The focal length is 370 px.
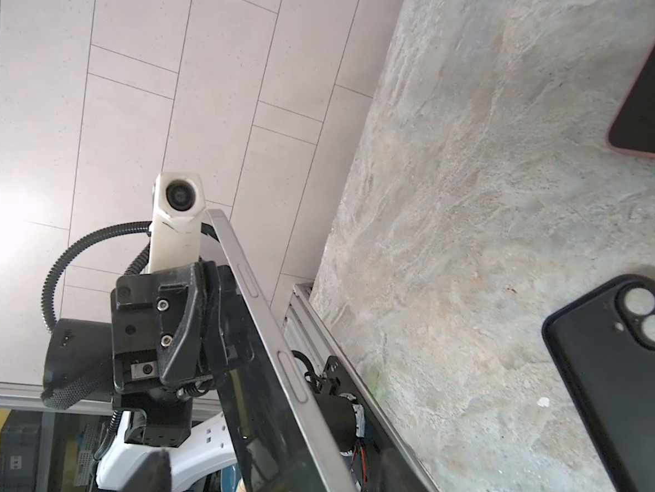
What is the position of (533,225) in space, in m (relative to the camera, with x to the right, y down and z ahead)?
(0.165, -0.015, 0.343)

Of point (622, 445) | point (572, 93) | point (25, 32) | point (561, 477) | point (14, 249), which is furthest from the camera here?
point (14, 249)

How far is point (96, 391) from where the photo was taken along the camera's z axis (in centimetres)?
26.6

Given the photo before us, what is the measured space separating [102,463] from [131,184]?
0.396 metres

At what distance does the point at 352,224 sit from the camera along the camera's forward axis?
607 mm

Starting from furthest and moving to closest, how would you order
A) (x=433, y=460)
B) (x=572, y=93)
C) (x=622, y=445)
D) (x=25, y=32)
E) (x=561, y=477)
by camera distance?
(x=25, y=32) > (x=433, y=460) > (x=572, y=93) > (x=561, y=477) > (x=622, y=445)

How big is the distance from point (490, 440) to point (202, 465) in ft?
1.059

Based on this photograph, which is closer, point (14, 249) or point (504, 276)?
point (504, 276)

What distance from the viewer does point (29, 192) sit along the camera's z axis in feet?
1.744

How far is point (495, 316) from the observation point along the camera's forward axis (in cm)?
35.5

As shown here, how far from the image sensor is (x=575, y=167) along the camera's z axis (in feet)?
1.063

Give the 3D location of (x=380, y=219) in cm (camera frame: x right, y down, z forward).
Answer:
(6.8, -3.2, 54.0)

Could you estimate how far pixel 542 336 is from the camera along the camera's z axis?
0.314 m

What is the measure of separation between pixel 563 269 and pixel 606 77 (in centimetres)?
13.5

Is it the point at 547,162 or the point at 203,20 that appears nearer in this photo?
the point at 547,162

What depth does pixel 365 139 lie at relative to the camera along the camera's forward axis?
622 millimetres

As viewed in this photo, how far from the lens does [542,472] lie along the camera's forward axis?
296mm

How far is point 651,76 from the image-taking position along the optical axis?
0.285 meters

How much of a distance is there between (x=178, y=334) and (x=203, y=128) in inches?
18.42

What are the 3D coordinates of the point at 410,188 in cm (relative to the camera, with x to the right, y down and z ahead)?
(9.8, -6.5, 49.5)

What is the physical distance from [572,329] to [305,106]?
50.8cm

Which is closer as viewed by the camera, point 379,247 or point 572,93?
point 572,93

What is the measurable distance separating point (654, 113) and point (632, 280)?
9.9 centimetres
